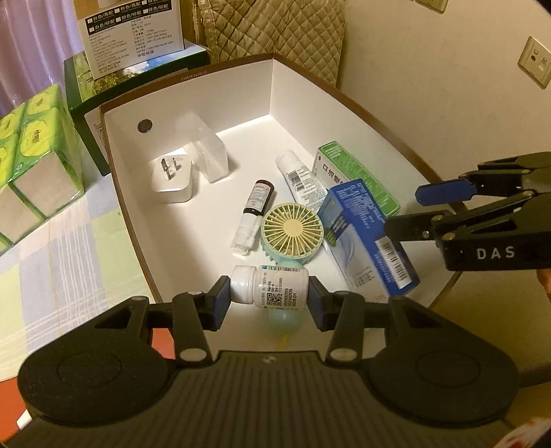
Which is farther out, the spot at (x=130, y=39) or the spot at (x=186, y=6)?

The spot at (x=186, y=6).

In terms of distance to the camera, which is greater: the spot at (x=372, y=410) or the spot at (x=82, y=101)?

The spot at (x=82, y=101).

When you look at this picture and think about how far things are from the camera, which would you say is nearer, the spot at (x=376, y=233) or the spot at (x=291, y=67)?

The spot at (x=376, y=233).

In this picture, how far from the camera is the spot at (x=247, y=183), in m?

0.326 m.

